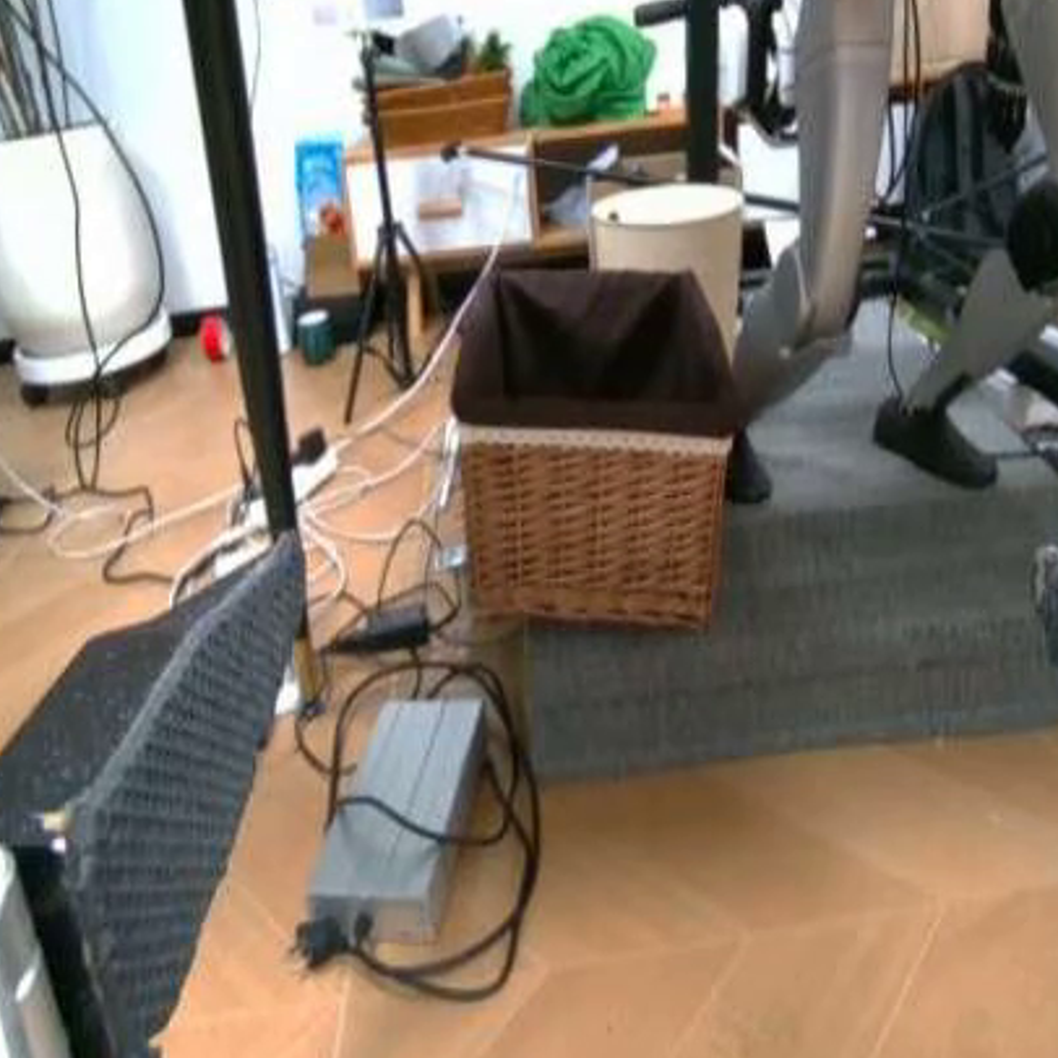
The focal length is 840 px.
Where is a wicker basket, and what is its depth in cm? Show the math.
Pixel: (590, 522)
Endpoints: (468, 519), (720, 532)
Span in the image = sqrt((720 - 468)**2 + (532 - 519)**2) = 252 px
Actual span ~ 29.1 cm
Depth = focal length * actual span / span in the image = 840 * 29.1 / 252 = 97.0 cm
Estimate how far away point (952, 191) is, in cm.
212.0
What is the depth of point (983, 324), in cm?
112.4
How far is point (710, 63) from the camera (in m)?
1.726
